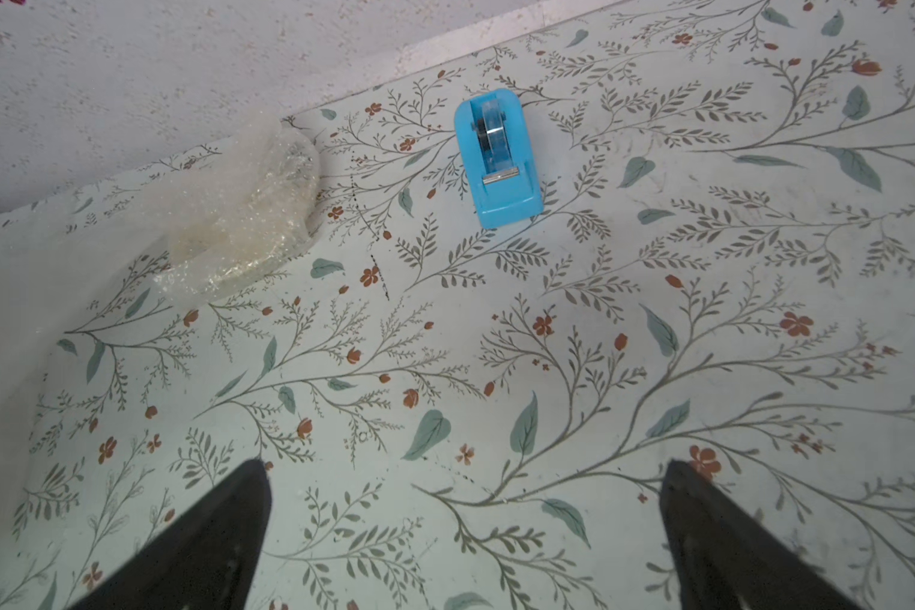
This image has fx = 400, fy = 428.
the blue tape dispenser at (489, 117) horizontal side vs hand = Right.
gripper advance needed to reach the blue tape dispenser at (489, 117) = 24.8 cm.
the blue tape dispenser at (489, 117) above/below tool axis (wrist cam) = Up by 4.1 cm.
